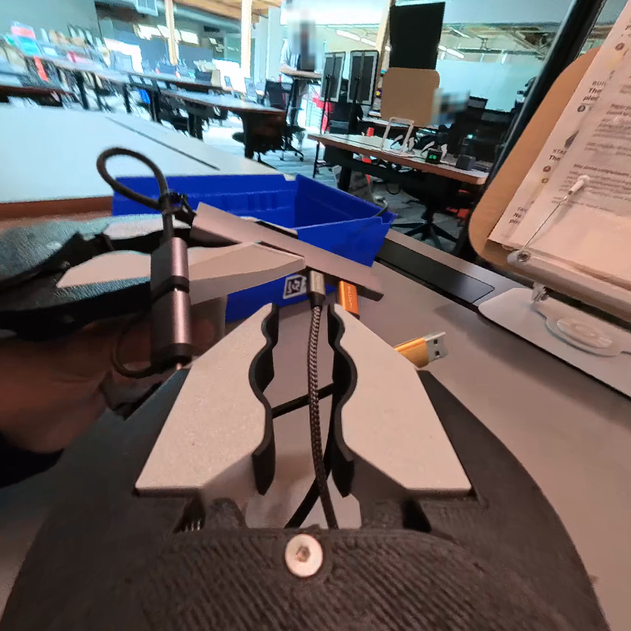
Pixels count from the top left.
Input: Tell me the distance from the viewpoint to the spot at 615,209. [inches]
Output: Roughly 12.8 in.
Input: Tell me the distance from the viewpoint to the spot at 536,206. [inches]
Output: Roughly 14.0 in.
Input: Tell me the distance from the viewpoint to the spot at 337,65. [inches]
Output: Roughly 104.4 in.
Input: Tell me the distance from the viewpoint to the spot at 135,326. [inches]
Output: Roughly 5.7 in.
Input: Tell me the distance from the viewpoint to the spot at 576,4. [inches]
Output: Roughly 23.6 in.
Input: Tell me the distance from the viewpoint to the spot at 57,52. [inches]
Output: Roughly 182.5 in.
